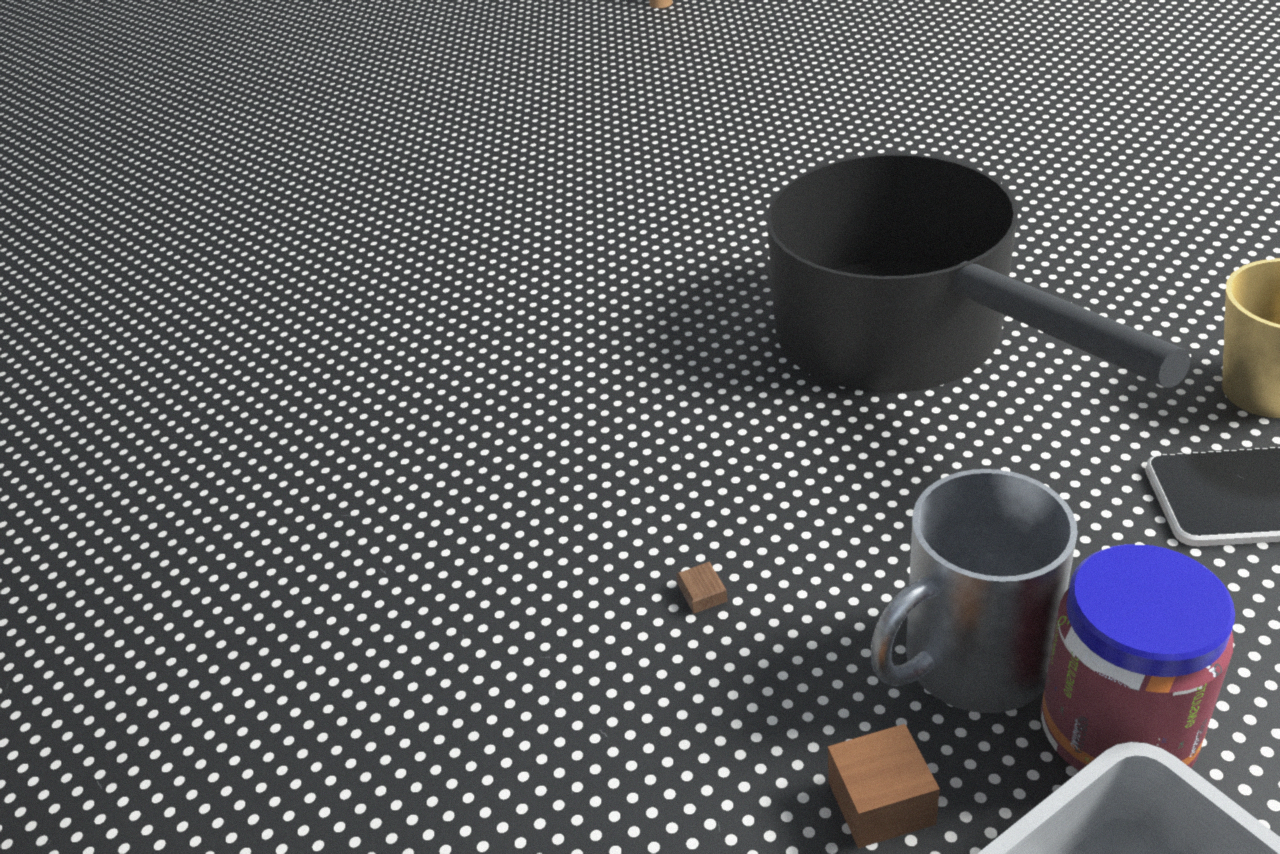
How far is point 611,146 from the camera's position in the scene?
1137mm

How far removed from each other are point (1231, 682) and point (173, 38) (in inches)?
57.49

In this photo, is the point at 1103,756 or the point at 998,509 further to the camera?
the point at 998,509

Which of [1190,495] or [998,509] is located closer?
[998,509]

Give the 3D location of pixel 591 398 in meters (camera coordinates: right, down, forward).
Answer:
(-0.035, -0.021, 0.833)

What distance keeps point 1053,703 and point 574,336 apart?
468 mm

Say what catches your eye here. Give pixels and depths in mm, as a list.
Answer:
- jar [1137, 654]: 493 mm

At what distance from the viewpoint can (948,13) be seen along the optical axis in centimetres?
129.4

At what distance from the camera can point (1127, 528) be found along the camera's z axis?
2.229ft

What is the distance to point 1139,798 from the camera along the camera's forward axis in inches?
20.68

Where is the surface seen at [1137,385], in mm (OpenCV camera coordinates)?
(334, -28, 775)

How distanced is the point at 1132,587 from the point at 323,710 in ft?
1.396

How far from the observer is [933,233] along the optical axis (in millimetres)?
887

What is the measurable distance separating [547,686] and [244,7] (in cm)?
129.1

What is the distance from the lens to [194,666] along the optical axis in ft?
2.233

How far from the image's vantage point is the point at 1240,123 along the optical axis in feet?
3.377

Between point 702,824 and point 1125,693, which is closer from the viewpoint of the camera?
point 1125,693

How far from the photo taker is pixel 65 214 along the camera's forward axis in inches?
45.73
